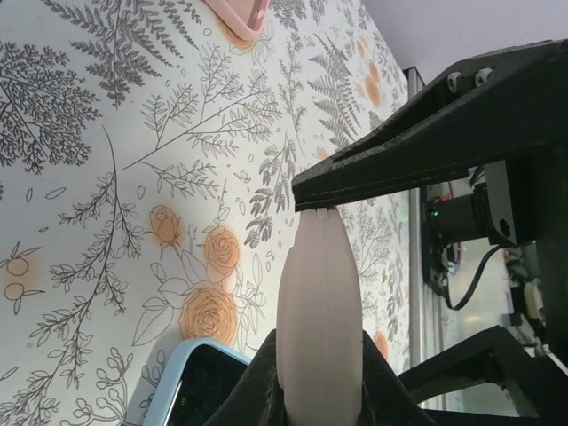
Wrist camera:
Estimate how far from the lens the surface at (378, 131) is.
Approximately 12.3 centimetres
What's the depth of the surface at (524, 109) in this frame?
Approximately 8.5 centimetres
Is the surface at (66, 216) located more distant from the camera compared to the surface at (397, 164)? Return a boolean.
True
Distance of the surface at (11, 313) from the lens?
Approximately 14.4 centimetres
Could you estimate how far the surface at (255, 35) is from the camera?
Approximately 29.5 centimetres
how far away is the surface at (255, 35) from the surface at (66, 216)
Approximately 20.0 centimetres
the camera and the surface at (370, 187) more than 20 centimetres apart? Return a boolean.
False
